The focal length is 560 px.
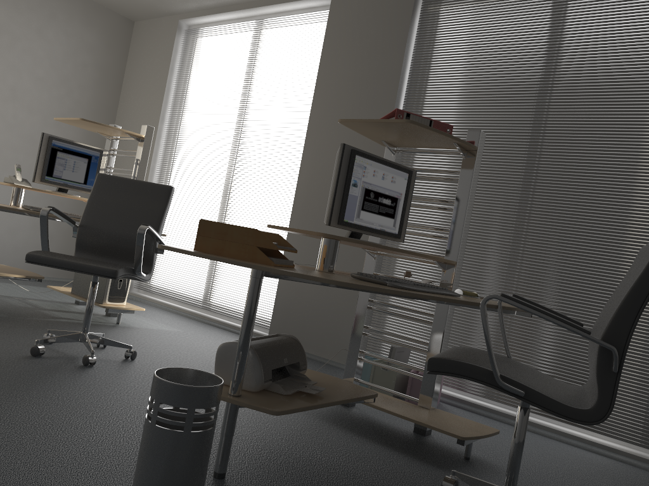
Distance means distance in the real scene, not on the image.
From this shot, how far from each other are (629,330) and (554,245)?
191 centimetres

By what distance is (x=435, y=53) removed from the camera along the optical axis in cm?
410

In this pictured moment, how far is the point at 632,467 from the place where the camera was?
9.64 feet

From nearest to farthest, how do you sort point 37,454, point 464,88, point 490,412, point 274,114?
1. point 37,454
2. point 490,412
3. point 464,88
4. point 274,114

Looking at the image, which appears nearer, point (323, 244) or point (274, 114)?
point (323, 244)

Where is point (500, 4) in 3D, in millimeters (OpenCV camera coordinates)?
(1204, -1638, 3848)

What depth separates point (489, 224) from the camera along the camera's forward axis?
12.1 feet

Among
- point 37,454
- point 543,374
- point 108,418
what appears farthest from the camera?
point 108,418

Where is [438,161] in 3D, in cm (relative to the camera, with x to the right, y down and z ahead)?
(80, -58, 398)

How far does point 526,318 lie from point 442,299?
1.73m

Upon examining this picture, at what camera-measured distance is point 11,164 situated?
5506 mm

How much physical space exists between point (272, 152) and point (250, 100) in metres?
0.64

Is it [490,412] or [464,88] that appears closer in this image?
[490,412]

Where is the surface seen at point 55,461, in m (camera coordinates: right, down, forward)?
(-0.85, 0.69, 1.78)

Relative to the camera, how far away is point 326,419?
2.79 m

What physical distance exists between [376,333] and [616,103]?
2.15 meters

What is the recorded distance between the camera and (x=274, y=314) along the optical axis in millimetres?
4596

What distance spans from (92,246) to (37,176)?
1.19m

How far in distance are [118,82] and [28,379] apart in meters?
4.54

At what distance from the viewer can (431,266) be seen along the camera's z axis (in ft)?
12.8

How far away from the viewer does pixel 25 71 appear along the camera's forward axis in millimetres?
5487

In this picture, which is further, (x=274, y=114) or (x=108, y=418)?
(x=274, y=114)

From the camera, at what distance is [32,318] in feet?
12.7
